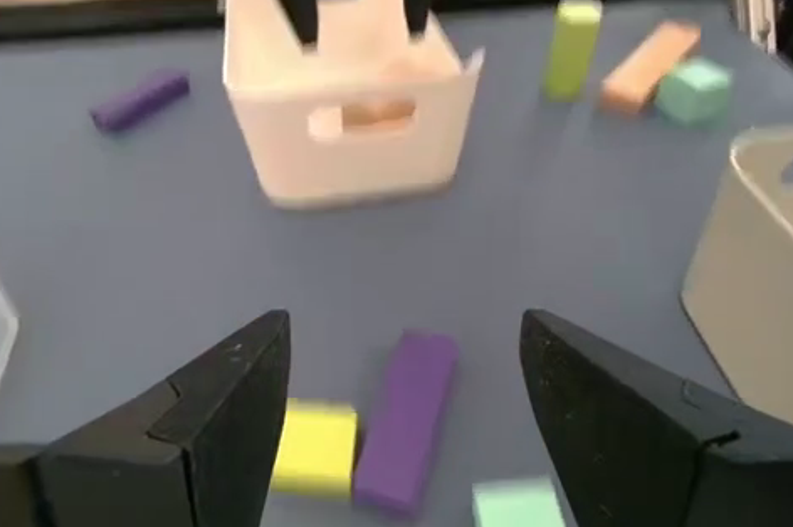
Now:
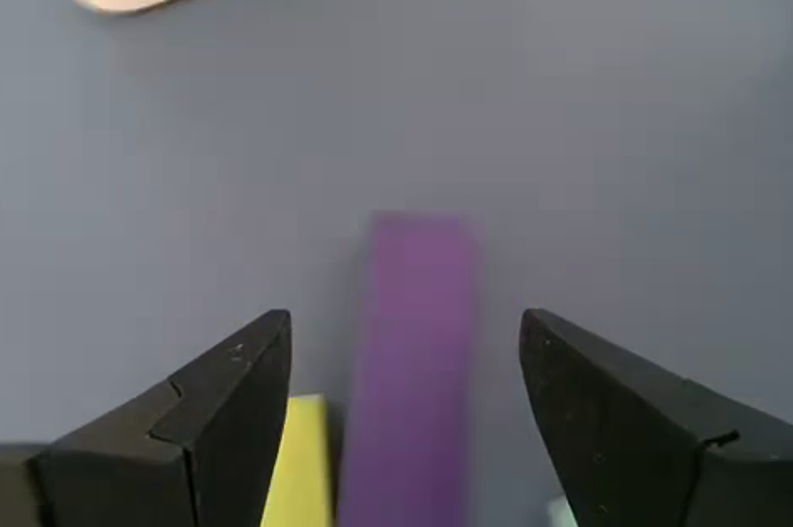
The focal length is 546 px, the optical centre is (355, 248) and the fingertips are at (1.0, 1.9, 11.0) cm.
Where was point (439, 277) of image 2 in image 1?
[431, 374]
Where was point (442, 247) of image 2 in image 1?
[436, 359]
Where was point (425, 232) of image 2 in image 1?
[428, 349]
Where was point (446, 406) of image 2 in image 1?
[425, 447]
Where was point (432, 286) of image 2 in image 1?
[426, 378]
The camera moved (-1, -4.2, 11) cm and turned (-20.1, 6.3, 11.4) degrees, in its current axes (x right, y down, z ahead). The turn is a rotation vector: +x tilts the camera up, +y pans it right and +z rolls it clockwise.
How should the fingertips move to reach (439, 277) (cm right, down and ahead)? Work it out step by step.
Same point in image 1: (431, 374)
Lens distortion: small
Without the rotation = (431, 374) rotated by (20.1, -6.3, -11.4) degrees = (373, 170)
Shift in y = 170 − 277 = -107 px
Pixels from centre = 170 − 248 = -78 px
Depth = (focal length × move down − pixels from centre × move ahead) / shift = (546 × (-4.2) − (-78) × 11) / (-107) = (-2293.2 − (-858)) / (-107) = -1435.2 / (-107) = 13.4 cm
Right of the camera = (x − centre x) × depth / focal length = (439 − 355) × 13.4 / 546 = 2.1 cm
Down from the camera = (y − centre y) × depth / focal length = (277 − 248) × 13.4 / 546 = 0.7 cm
Offset = (right, down, depth) − fingertips = (2.1, 0.7, 13.4) − (1.0, 1.9, 11.0) = (1.1, -1.2, 2.4) cm
Between the fingers? no
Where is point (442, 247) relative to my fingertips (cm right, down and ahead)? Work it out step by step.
Same point in image 1: (436, 359)
Lens distortion: small
Without the rotation = (436, 359) rotated by (20.1, -6.3, -11.4) degrees = (376, 154)
Shift in y = 154 − 247 = -93 px
Pixels from centre = 154 − 248 = -94 px
Depth = (focal length × move down − pixels from centre × move ahead) / shift = (546 × (-4.2) − (-94) × 11) / (-93) = (-2293.2 − (-1034)) / (-93) = -1259.2 / (-93) = 13.5 cm
Right of the camera = (x − centre x) × depth / focal length = (442 − 355) × 13.5 / 546 = 2.2 cm
Down from the camera = (y − centre y) × depth / focal length = (247 − 248) × 13.5 / 546 = 0.0 cm
Offset = (right, down, depth) − fingertips = (2.2, 0.0, 13.5) − (1.0, 1.9, 11.0) = (1.2, -1.9, 2.5) cm
Between the fingers? no
